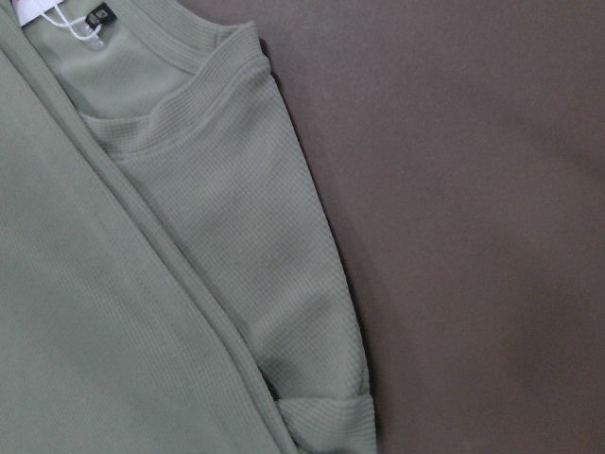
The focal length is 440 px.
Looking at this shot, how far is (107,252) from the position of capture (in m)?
0.217

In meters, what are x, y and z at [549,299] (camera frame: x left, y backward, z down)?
(-0.089, -0.158, 0.027)

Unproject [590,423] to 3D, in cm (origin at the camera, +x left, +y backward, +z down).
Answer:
(-9.9, -15.1, 6.9)

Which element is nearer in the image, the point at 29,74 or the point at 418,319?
the point at 418,319

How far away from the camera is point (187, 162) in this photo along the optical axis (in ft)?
0.682

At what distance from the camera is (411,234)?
0.174 m

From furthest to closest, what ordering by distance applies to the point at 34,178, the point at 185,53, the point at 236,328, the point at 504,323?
1. the point at 34,178
2. the point at 185,53
3. the point at 236,328
4. the point at 504,323

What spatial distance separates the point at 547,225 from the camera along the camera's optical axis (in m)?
0.160

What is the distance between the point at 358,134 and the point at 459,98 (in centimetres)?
4.2

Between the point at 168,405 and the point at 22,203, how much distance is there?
139mm

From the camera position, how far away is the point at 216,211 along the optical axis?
0.200 metres

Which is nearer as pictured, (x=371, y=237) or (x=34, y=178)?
(x=371, y=237)

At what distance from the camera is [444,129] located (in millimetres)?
174

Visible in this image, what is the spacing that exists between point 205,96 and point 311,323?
11.5cm

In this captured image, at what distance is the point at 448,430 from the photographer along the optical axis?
16.5 cm

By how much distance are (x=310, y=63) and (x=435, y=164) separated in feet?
0.234

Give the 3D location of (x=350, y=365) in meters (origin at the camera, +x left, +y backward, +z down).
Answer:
(-0.018, -0.171, 0.055)

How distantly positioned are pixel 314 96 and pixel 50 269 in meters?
0.164

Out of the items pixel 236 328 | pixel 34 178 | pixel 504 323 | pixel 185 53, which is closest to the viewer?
pixel 504 323

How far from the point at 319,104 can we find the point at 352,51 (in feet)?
0.086

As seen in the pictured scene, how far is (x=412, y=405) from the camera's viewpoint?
16.9 cm

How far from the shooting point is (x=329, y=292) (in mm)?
178

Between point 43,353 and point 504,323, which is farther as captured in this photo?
point 43,353
